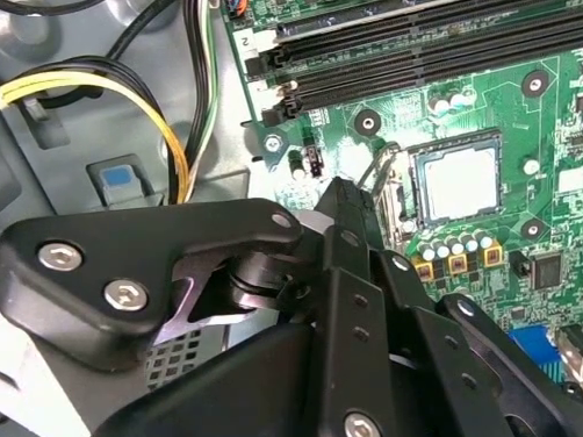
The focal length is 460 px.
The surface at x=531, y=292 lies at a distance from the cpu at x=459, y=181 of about 91 mm.
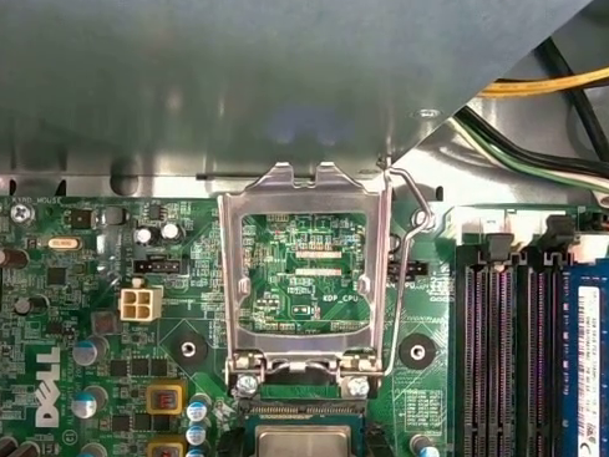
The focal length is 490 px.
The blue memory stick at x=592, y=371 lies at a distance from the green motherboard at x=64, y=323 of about 164 mm.
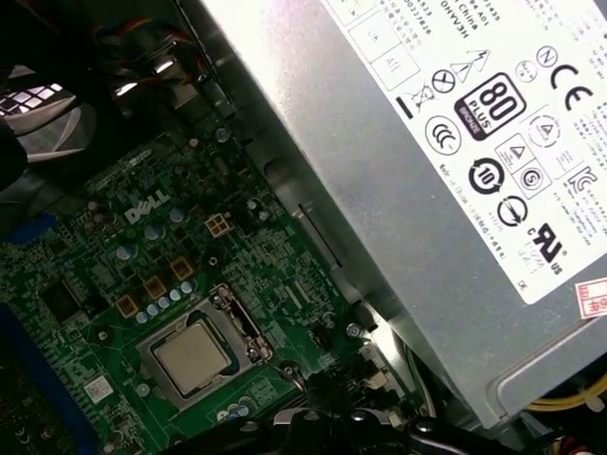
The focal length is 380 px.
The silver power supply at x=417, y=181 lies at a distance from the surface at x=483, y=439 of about 68 mm.
